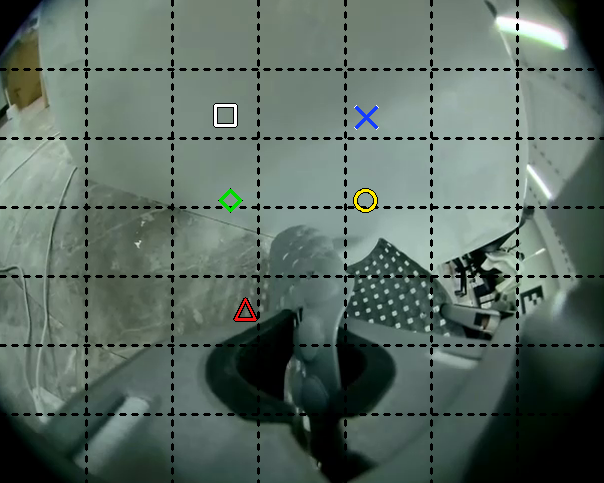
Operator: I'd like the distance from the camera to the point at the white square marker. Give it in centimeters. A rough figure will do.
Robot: 16 centimetres
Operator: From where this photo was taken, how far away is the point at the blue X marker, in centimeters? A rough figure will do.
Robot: 17 centimetres
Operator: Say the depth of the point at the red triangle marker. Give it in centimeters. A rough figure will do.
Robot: 29 centimetres
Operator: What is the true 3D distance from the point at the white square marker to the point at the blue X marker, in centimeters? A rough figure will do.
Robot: 20 centimetres
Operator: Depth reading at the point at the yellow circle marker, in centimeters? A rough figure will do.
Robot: 30 centimetres
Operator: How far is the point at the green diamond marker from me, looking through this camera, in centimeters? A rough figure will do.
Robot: 30 centimetres
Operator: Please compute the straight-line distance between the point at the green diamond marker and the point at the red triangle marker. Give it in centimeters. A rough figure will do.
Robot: 23 centimetres
